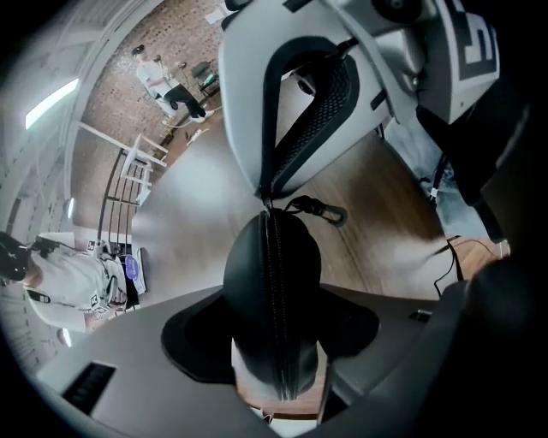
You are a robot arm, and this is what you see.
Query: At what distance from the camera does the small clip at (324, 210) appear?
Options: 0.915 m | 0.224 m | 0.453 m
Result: 0.224 m
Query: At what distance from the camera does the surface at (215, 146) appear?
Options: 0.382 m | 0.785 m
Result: 0.382 m
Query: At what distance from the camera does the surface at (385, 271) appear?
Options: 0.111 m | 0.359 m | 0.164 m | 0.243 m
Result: 0.164 m
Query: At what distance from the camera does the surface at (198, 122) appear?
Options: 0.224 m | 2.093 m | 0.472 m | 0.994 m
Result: 2.093 m
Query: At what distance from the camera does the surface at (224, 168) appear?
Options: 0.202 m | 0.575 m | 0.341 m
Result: 0.341 m
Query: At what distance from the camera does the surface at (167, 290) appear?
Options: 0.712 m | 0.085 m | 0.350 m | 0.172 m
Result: 0.350 m
